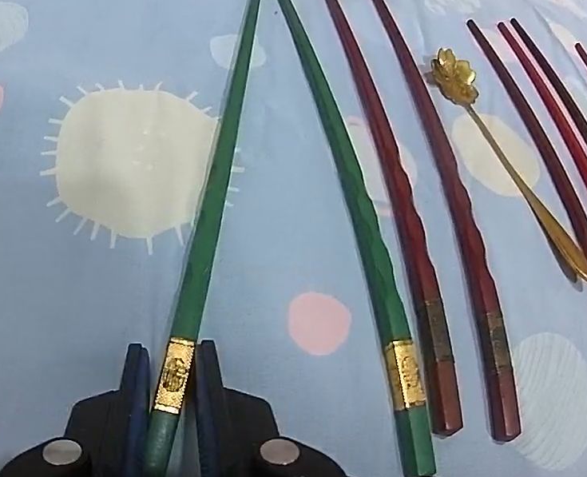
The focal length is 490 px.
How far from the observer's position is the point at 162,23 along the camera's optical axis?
0.633ft

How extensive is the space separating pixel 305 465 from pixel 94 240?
9.1cm

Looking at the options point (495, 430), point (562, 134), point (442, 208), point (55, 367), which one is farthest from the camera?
point (562, 134)

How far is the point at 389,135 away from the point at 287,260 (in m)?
0.070

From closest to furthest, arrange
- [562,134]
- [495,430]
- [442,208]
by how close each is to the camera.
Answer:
[495,430], [442,208], [562,134]

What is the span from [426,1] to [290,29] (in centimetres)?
10.3

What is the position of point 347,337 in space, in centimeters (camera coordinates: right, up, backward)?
(1.6, -2.8, -13.8)

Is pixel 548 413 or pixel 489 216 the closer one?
pixel 548 413

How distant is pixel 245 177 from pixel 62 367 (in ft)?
0.270

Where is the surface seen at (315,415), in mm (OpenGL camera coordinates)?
(7, -46, -124)

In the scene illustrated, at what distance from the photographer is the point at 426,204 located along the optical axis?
171 millimetres

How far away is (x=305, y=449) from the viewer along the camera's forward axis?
3.25 inches

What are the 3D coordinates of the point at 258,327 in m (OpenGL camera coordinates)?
(-0.009, -0.024, -0.133)

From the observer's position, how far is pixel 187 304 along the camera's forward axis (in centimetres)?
13.1

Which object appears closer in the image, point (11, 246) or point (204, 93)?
point (11, 246)

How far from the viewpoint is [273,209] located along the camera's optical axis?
0.506ft

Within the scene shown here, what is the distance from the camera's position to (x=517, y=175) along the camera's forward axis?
19.3 cm

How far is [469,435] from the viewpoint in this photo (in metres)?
0.131

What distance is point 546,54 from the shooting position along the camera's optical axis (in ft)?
0.858

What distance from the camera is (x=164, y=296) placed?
13.1cm

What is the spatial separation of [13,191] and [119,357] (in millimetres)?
65
